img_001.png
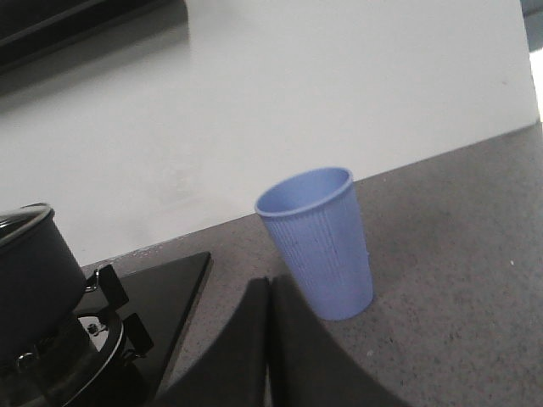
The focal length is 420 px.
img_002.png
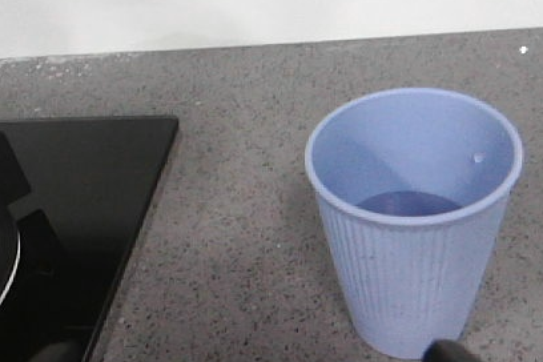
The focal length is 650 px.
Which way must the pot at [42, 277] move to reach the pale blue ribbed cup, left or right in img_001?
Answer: right
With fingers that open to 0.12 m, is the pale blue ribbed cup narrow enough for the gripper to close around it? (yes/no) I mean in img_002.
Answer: Yes.
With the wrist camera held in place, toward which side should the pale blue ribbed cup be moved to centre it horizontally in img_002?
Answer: left
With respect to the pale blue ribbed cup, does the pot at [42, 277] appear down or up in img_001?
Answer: down
